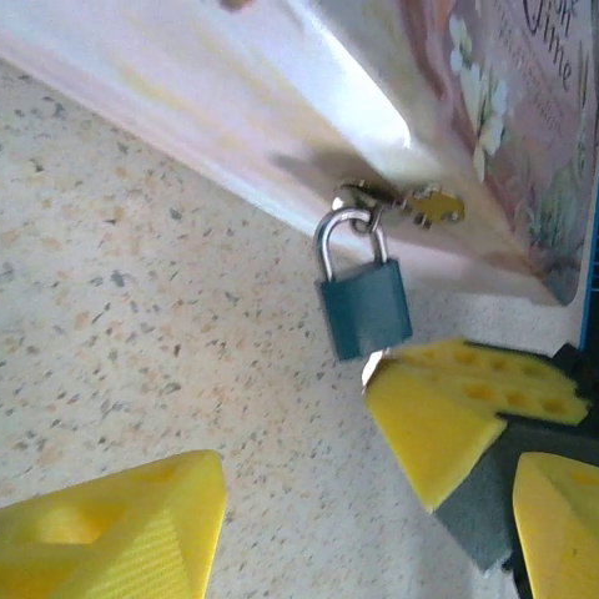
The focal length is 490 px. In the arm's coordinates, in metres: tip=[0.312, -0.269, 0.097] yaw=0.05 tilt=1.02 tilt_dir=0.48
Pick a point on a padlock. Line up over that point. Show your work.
Padlock: pixel (362, 306)
Where the gripper would land: (129, 396)
Error right in the picture ≈ 0.035 m
Error up in the picture ≈ 0.028 m
Picture right, in the arm's axes = (cos(yaw), sin(yaw)) = (cos(0.05), sin(0.05)) = (0.999, 0.050)
Picture up, in the arm's axes = (-sin(yaw), cos(yaw)) = (-0.050, 0.999)
Move = error right × picture right + error up × picture up = 0.035 × (0.999, 0.050) + 0.028 × (-0.050, 0.999) = (0.034, 0.030) m
Goal = tip + move = (0.312, -0.269) + (0.034, 0.030) = (0.346, -0.239) m
Distance to move = √(0.034² + 0.030²) = 0.045 m
Lined up before moving (within 0.02 m)? 0.045 ≥ 0.02, so no
